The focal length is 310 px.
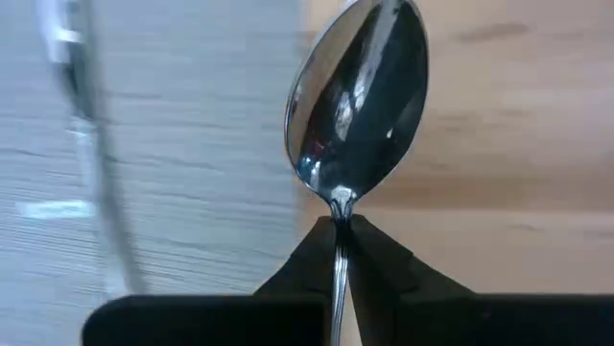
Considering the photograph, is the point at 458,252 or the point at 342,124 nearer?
the point at 342,124

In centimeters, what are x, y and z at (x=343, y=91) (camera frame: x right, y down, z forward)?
(1.1, -2.6, 9.5)

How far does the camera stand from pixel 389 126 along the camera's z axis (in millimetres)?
97

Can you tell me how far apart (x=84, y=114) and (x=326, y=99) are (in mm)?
135

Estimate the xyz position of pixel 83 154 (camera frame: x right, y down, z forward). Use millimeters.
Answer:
(-119, -11, 163)

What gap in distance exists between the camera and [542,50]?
0.351ft

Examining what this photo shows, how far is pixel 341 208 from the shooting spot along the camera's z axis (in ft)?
0.329

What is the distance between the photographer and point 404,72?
0.312ft

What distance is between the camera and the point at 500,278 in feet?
0.421

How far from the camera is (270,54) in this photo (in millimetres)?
131

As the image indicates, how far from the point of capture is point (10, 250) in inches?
7.57

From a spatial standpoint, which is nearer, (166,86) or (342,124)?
(342,124)

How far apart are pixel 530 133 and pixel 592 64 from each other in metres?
0.029

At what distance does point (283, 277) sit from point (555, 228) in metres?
0.120

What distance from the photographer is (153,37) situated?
5.53 inches

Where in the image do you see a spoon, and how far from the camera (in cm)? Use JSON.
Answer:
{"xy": [360, 96], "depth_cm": 9.5}

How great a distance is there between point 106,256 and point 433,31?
19.9 cm

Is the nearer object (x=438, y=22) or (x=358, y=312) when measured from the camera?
(x=358, y=312)
